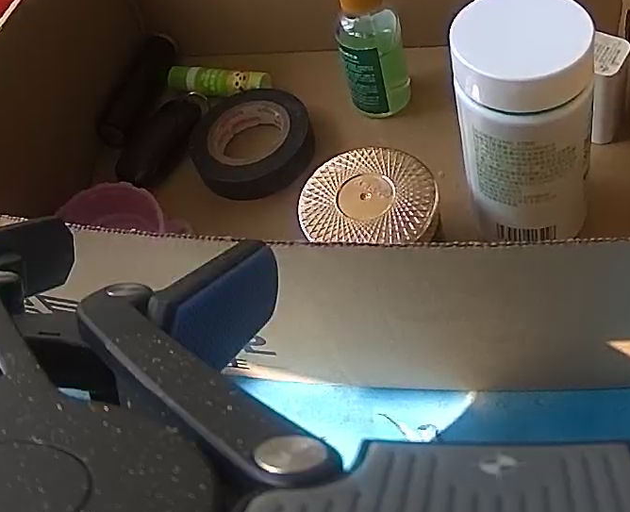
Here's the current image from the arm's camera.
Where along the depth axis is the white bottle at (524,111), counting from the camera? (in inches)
9

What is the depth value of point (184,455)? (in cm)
7

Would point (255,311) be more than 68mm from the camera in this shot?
Yep.

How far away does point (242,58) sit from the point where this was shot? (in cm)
43

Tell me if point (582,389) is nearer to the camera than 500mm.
Yep.

